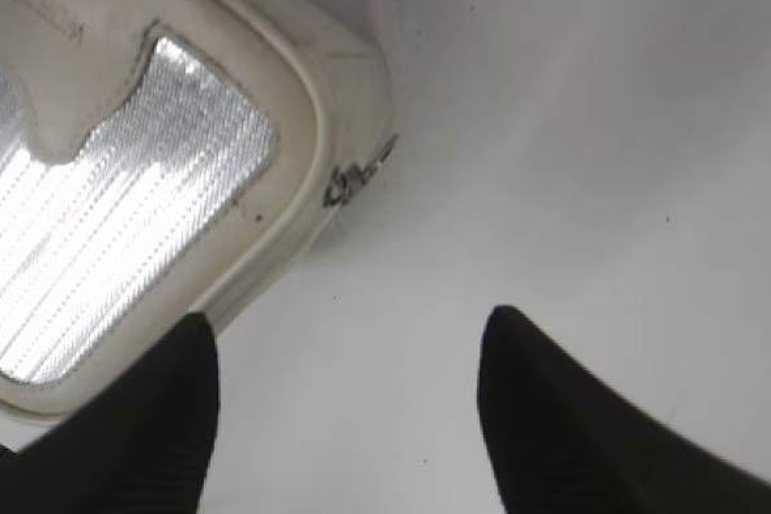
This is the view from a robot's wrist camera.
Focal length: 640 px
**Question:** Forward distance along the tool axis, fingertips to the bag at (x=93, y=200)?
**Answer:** About 2.5 in

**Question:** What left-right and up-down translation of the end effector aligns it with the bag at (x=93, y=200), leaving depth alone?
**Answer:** 2.7 in left and 0.3 in up

